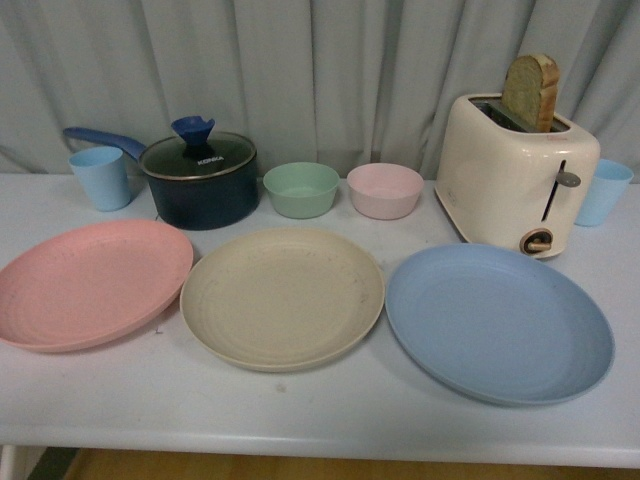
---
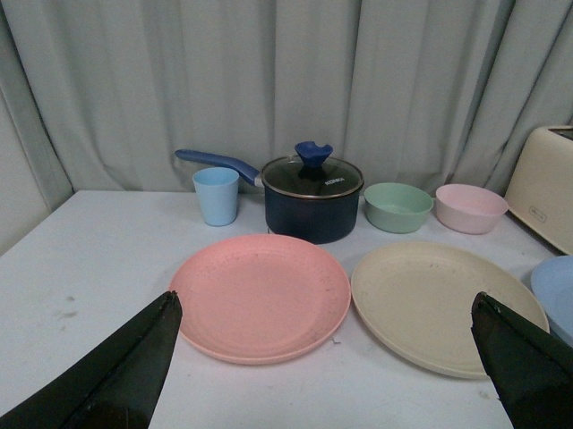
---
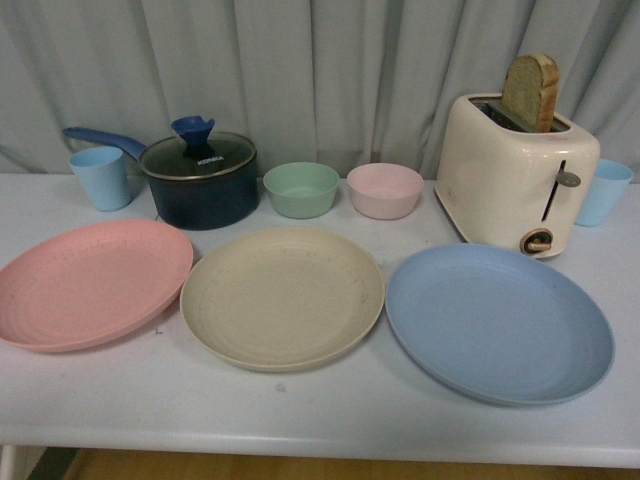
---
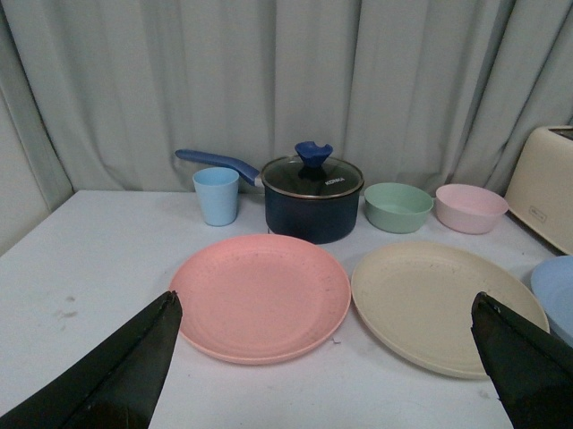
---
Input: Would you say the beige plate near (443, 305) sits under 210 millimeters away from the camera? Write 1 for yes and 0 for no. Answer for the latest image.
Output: 0
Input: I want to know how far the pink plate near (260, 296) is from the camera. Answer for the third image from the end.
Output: 462 millimeters
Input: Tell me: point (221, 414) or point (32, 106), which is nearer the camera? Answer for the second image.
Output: point (221, 414)
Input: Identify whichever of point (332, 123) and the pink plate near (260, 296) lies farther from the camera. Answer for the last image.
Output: point (332, 123)
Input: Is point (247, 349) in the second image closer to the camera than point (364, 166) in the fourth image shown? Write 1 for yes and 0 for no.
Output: 1
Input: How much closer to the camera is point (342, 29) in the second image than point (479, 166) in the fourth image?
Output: 137 millimeters
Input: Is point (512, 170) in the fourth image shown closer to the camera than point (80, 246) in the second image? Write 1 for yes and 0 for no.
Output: 0
